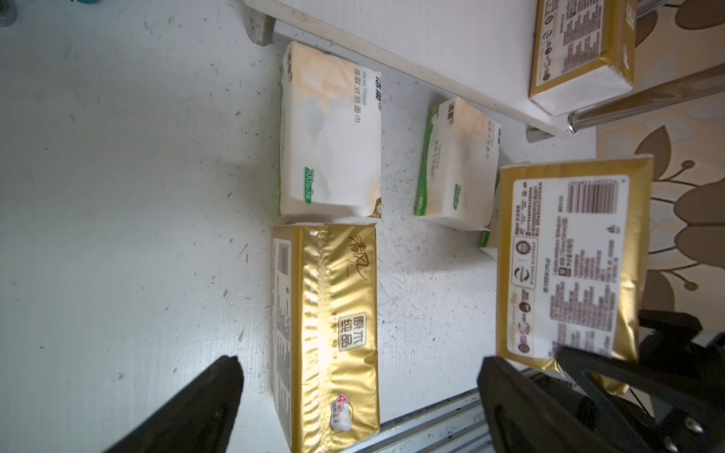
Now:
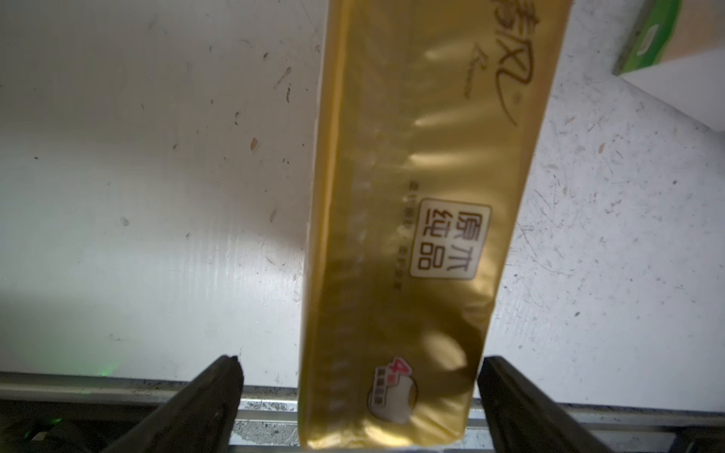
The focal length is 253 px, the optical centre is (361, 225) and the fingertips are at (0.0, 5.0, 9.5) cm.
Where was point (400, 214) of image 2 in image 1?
[331, 326]
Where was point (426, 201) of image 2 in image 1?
[340, 318]
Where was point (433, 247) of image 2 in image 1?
[346, 335]
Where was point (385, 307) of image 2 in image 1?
[331, 370]
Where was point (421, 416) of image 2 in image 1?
[356, 422]
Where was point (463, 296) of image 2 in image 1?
[363, 353]
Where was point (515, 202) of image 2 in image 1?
[374, 307]
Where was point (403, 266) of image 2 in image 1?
[335, 348]
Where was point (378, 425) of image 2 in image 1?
[337, 435]
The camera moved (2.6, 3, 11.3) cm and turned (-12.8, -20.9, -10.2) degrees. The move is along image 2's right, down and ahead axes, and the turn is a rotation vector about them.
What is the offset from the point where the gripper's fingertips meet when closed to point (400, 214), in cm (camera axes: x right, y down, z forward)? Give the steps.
In image 1: (331, 326)
Lens distortion: small, but non-square pixels can throw off triangulation
Depth ≈ 7.6 cm
Right of the camera = (x - centre x) · depth / focal length = (400 - 361) · 7.6 / 253 = 1.2 cm
Down from the camera = (y - centre y) · depth / focal length = (214 - 225) · 7.6 / 253 = -0.3 cm
Offset = (right, down, depth) - fingertips = (1.2, -0.3, 7.6) - (0.0, 5.0, 9.5) = (1.2, -5.3, -1.9) cm
Between the fingers? no
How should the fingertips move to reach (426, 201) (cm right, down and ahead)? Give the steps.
In image 1: (340, 318)
Lens distortion: small, but non-square pixels can throw off triangulation
Depth ≈ 7.6 cm
Right of the camera = (x - centre x) · depth / focal length = (426 - 361) · 7.6 / 253 = 2.0 cm
Down from the camera = (y - centre y) · depth / focal length = (201 - 225) · 7.6 / 253 = -0.7 cm
Offset = (right, down, depth) - fingertips = (2.0, -0.7, 7.6) - (0.0, 5.0, 9.5) = (2.0, -5.7, -1.9) cm
Between the fingers? no
